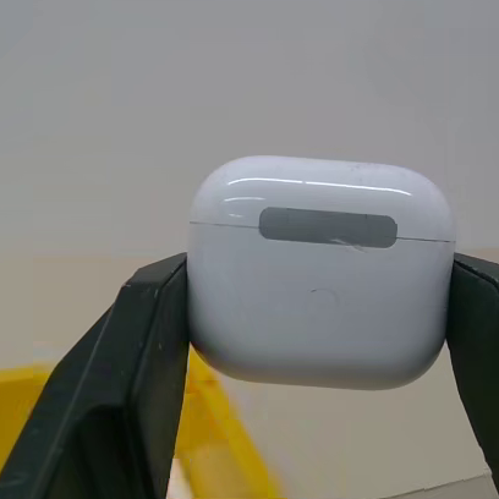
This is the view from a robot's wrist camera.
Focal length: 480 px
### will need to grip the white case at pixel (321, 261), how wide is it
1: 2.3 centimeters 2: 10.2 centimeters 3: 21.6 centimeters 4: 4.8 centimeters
4

